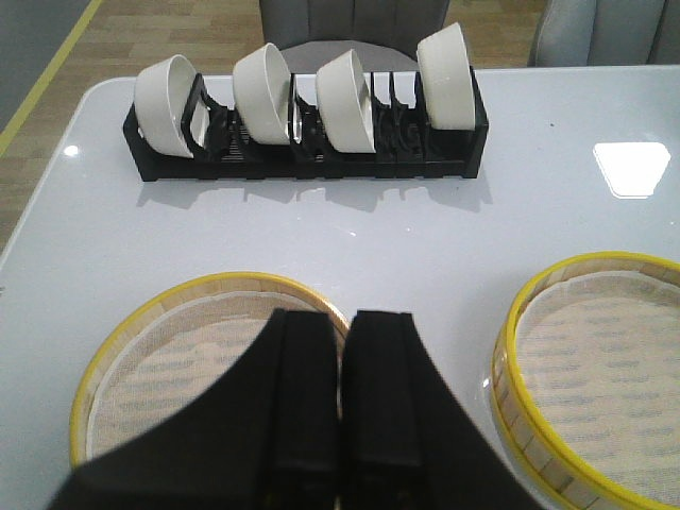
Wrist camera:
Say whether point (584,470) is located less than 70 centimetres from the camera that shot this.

yes

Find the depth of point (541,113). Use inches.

In camera coordinates, point (541,113) has a depth of 27.7 inches.

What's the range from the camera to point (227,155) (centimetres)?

In this image, the depth of point (227,155) is roughly 63.1 centimetres.

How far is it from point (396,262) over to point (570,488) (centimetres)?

The distance of point (396,262) from point (570,488) is about 25.2 centimetres.

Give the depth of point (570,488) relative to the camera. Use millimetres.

Measured from the camera, point (570,488) is 363 millimetres away.

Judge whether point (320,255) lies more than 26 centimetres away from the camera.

yes

